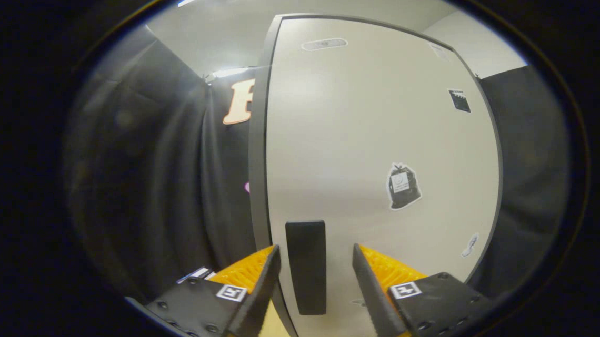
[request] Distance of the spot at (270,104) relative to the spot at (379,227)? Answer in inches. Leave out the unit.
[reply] 6.3
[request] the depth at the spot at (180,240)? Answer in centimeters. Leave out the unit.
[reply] 57.2
